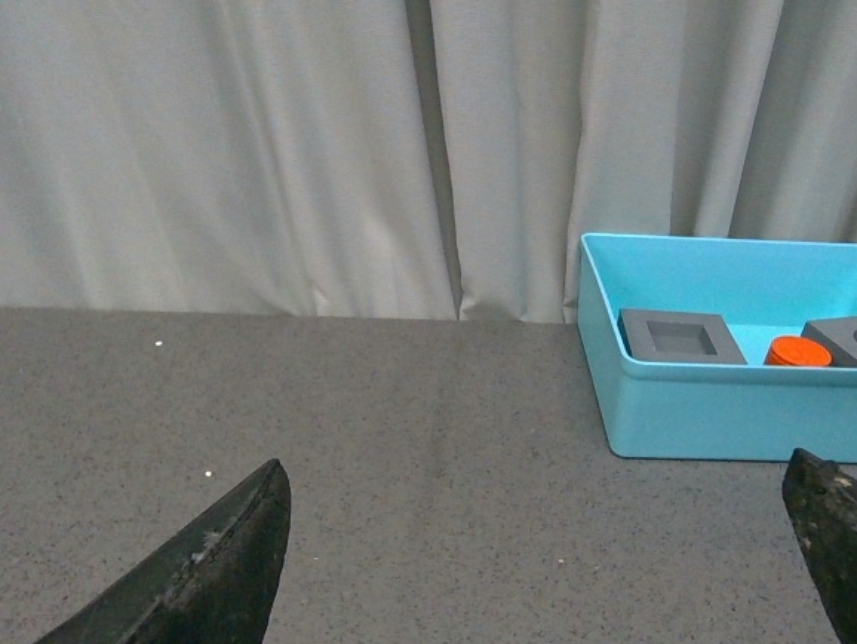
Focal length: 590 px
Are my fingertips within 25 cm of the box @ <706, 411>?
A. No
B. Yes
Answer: A
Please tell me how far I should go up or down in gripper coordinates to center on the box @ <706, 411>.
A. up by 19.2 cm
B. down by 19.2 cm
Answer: B
